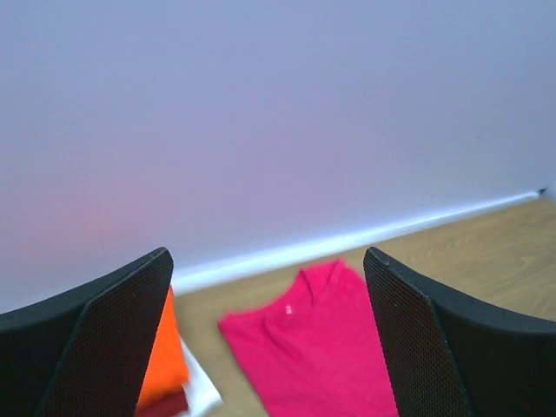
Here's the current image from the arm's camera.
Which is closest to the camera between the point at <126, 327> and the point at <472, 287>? I'd say the point at <126, 327>.
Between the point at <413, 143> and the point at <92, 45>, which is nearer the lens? The point at <92, 45> is closer to the camera.
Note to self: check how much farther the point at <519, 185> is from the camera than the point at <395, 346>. It's 691 mm farther away.
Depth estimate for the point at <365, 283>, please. The depth is 581 mm.
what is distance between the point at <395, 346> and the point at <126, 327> I get 87 mm.
